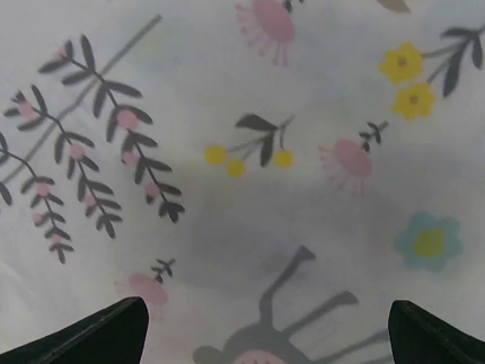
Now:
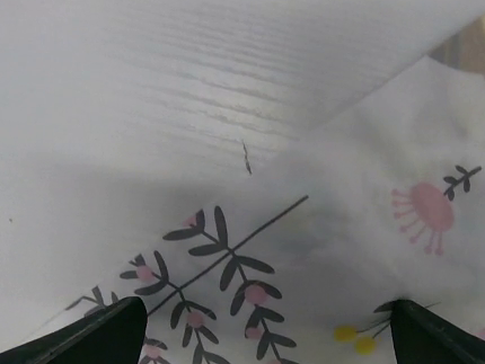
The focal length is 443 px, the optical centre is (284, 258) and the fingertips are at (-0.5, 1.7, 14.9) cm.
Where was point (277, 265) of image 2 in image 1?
[143, 88]
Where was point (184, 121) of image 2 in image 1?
out of view
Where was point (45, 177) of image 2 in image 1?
out of view
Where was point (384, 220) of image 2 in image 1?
[232, 35]
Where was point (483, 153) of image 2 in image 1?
out of view
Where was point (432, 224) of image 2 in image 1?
[276, 37]
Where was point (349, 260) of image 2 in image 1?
[207, 79]
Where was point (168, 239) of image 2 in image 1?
[42, 72]
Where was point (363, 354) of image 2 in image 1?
[235, 177]
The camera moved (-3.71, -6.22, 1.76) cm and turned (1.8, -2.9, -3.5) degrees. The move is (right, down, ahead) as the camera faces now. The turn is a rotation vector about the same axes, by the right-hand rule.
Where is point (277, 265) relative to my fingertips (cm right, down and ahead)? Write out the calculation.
Same point in image 1: (143, 88)
Lens distortion: small
Corrected for the turn = (143, 88) rotated by (-1.8, 2.9, 3.5) degrees = (179, 99)
Parallax in y = 99 - 265 = -166 px
Pixels from centre = 99 - 258 = -159 px
Depth = (focal length * move down - pixels from centre * move ahead) / parallax = (443 * (-6.22) - (-159) * 1.76) / (-166) = (-2755.46 - (-279.84)) / (-166) = -2475.62 / (-166) = 14.9 cm
Right of the camera = (x - centre x) * depth / focal length = (277 - 284) * 14.9 / 443 = -0.2 cm
Down from the camera = (y - centre y) * depth / focal length = (265 - 258) * 14.9 / 443 = 0.2 cm
From the fingertips = (right, down, depth) - fingertips = (-0.2, 0.2, 14.9) - (-0.5, 1.7, 14.9) = (0.3, -1.5, 0.0) cm
Between the fingers? maybe
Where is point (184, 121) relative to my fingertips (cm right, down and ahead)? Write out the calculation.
Same point in image 1: out of view, so can't triangulate
Estimated depth ≈ 13.5 cm
Right of the camera = (x - centre x) * depth / focal length = (184 - 284) * 13.5 / 443 = -3.0 cm
Down from the camera = (y - centre y) * depth / focal length = (121 - 258) * 13.5 / 443 = -4.2 cm
From the fingertips = (right, down, depth) - fingertips = (-3.0, -4.2, 13.5) - (-0.5, 1.7, 14.9) = (-2.5, -5.9, -1.4) cm
Between the fingers? no
